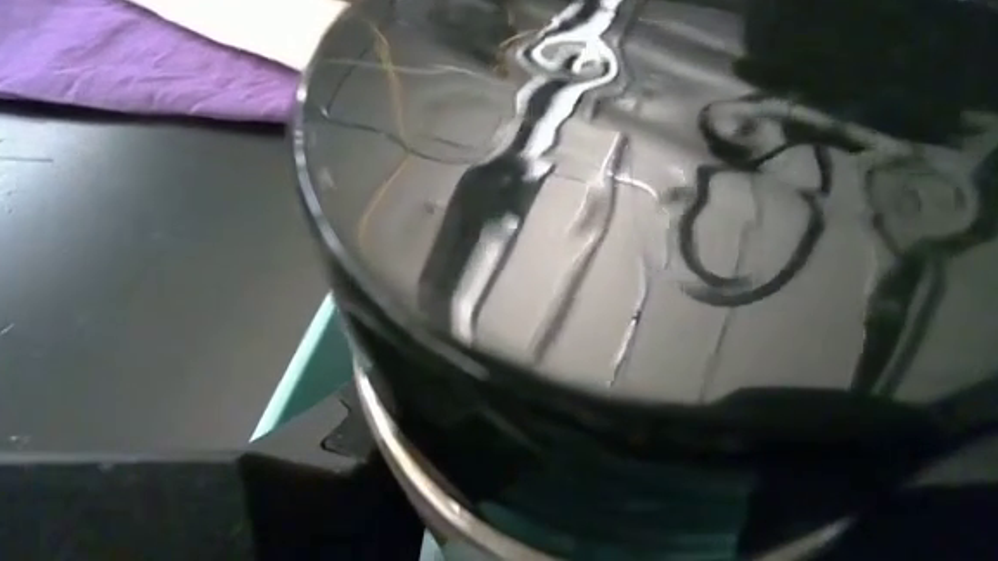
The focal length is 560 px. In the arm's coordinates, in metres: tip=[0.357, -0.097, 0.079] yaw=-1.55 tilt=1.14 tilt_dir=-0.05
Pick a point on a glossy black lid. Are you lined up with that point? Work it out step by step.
Glossy black lid: at (671, 186)
Spot straight below the gripper: (546, 353)
Gap right in the image: about 0.005 m
Gap up in the image: about -0.010 m (measured in the arm's xy plane; from this camera angle, the point appears above the landing spot)
Image right, in the arm's axes = (cos(yaw), sin(yaw)) = (cos(-1.55), sin(-1.55)) = (0.021, -1.000)
Image up, in the arm's axes = (-sin(yaw), cos(yaw)) = (1.000, 0.021)
Move = gap right * image right + gap up * image up = 0.005 * (0.021, -1.000) + (-0.010) * (1.000, 0.021) = (-0.010, -0.005) m
New position = tip + move = (0.357, -0.097) + (-0.010, -0.005) = (0.347, -0.102) m
Distance to move = sqrt((-0.010)^2 + (-0.005)^2) = 0.011 m
Lined up (within 0.02 m)? 0.011 < 0.02, so yes
